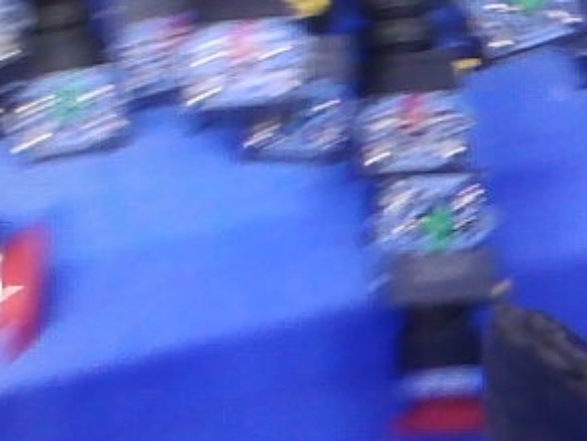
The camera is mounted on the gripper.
estimated depth of pixel [407, 65] = 30.8 cm
distance between pixel [310, 341] and pixel [407, 65] = 9.4 cm
3D distance between pixel [386, 421] and pixel [483, 75] = 12.0 cm
distance from camera to pixel [483, 75] = 34.0 cm
pixel [386, 421] camera distance = 32.5 cm
